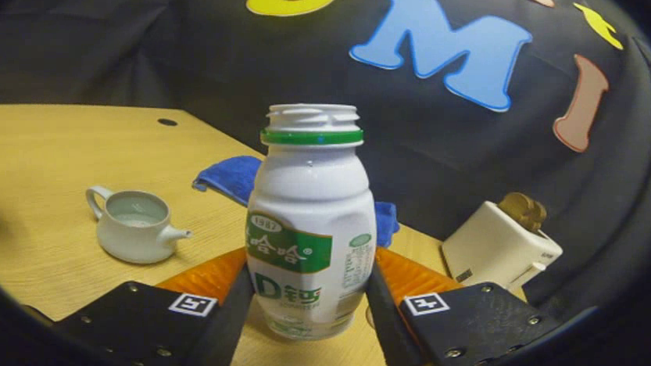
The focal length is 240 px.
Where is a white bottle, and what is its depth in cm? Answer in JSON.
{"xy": [311, 214], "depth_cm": 8.3}
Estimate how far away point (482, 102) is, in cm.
34.0
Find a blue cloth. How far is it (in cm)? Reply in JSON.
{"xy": [229, 176], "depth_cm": 40.4}
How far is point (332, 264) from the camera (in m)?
0.09
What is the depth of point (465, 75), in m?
0.34
